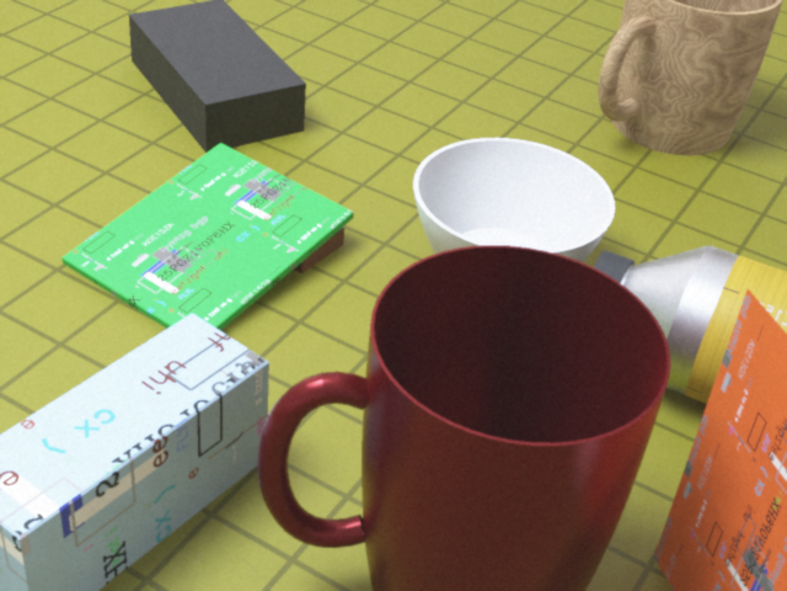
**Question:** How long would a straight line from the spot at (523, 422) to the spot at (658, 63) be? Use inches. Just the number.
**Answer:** 11

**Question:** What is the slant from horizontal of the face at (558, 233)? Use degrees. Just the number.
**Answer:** 63

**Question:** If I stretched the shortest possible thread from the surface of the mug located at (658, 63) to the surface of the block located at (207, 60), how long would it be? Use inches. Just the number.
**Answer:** 6

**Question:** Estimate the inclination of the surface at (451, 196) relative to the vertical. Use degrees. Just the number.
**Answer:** 24

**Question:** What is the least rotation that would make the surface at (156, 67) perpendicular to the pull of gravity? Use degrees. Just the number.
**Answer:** 90

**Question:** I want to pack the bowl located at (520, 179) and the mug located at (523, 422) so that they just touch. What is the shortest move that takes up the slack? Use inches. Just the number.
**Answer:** 4

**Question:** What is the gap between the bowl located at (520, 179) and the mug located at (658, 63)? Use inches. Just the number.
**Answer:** 3

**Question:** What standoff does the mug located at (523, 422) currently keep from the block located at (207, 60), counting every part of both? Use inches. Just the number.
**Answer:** 10

